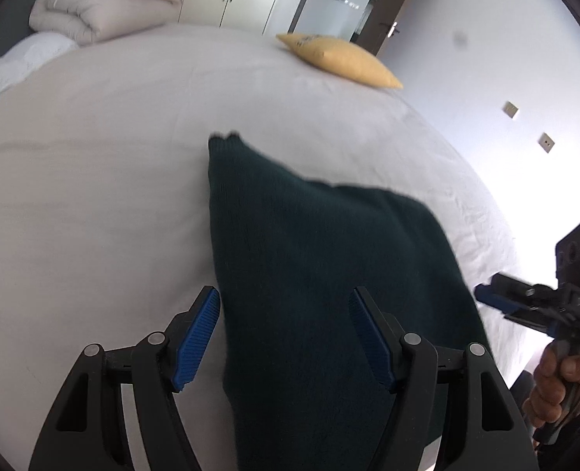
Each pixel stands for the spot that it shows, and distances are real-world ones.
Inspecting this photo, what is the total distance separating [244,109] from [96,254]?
1.132ft

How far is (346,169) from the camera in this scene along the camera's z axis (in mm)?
377

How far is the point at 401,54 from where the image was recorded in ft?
6.080

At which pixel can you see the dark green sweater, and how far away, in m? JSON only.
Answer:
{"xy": [311, 269], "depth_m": 0.197}

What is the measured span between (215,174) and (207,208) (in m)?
0.038

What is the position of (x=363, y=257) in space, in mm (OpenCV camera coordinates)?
(71, 22, 225)

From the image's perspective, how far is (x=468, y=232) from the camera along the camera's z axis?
41.2 centimetres

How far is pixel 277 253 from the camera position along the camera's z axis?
0.628 ft

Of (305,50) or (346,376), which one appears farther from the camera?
(305,50)

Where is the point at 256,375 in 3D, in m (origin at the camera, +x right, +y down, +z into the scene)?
(-0.022, 0.096, 0.144)

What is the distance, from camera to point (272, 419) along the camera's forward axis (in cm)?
12.8

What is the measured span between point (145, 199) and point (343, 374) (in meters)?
0.251

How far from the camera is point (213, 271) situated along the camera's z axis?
21.0 centimetres

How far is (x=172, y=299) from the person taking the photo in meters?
0.181

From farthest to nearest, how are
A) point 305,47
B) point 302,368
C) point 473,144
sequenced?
point 473,144 → point 305,47 → point 302,368

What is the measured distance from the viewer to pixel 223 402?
148mm

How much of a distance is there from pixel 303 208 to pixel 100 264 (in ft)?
0.657

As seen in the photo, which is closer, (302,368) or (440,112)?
(302,368)
